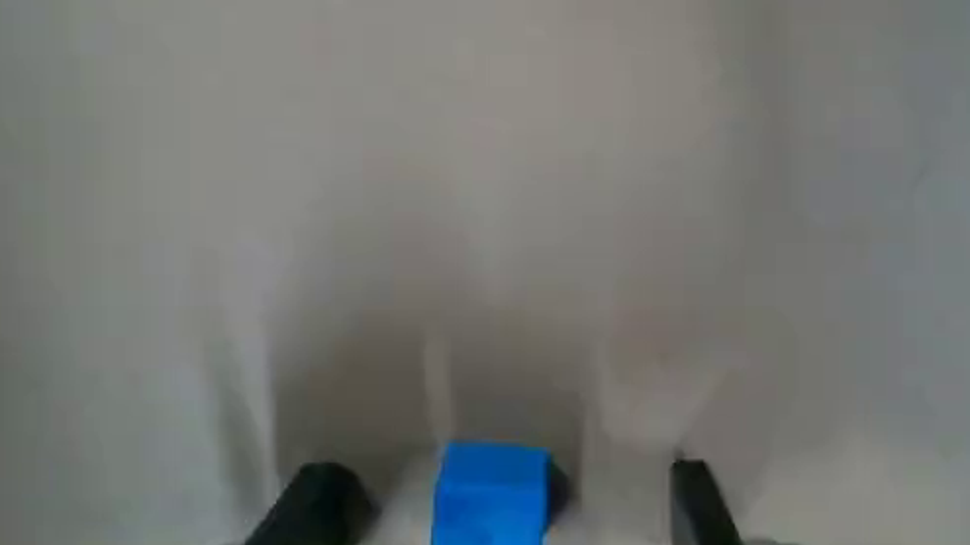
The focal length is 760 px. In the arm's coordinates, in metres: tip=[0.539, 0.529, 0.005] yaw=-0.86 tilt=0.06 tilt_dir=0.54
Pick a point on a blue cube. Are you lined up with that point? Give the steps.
Blue cube: at (490, 520)
Where the gripper would land: (511, 480)
Offset right in the picture: about -0.002 m
Offset up in the picture: about 0.003 m
Picture right, in the arm's axes = (cos(yaw), sin(yaw)) = (cos(-0.86), sin(-0.86)) = (0.652, -0.758)
Picture up, in the arm's axes = (-sin(yaw), cos(yaw)) = (0.758, 0.652)
Move = offset right * picture right + offset up * picture up = -0.002 * (0.652, -0.758) + 0.003 * (0.758, 0.652) = (0.001, 0.003) m
Goal = tip + move = (0.539, 0.529) + (0.001, 0.003) = (0.540, 0.532) m
Distance to move = sqrt(0.001^2 + 0.003^2) = 0.003 m
Lined up (within 0.02 m)? 0.003 < 0.02, so yes
